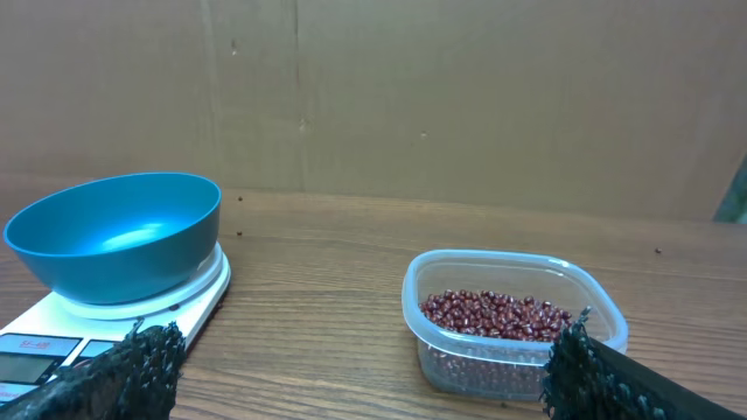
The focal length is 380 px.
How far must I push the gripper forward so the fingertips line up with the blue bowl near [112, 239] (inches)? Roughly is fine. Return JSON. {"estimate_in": 11}
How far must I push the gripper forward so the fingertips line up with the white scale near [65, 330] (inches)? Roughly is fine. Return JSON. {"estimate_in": 7}
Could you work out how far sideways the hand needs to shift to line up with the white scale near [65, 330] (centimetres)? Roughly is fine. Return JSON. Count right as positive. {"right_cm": -25}
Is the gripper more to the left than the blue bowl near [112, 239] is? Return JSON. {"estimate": false}
